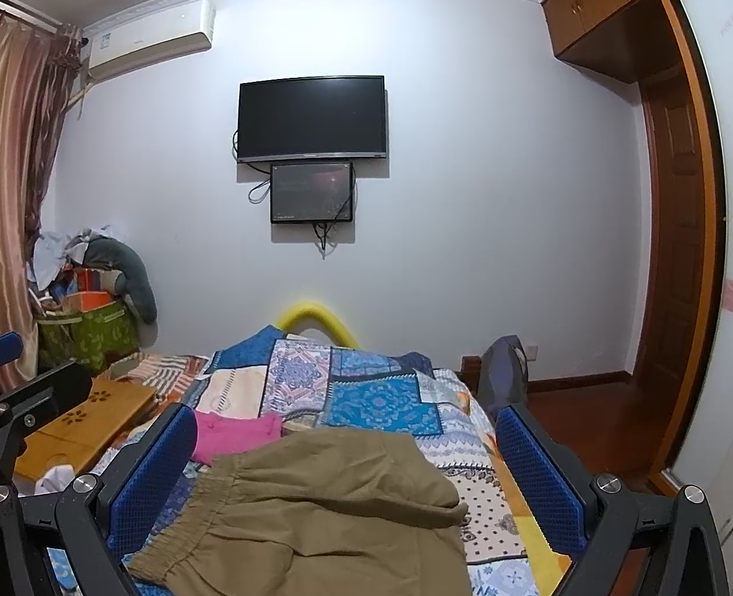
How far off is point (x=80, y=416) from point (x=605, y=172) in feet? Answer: 8.9
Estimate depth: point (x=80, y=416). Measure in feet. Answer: 2.3
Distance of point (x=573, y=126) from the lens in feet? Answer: 5.5
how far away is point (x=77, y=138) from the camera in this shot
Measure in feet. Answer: 5.0
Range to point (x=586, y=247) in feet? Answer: 5.9
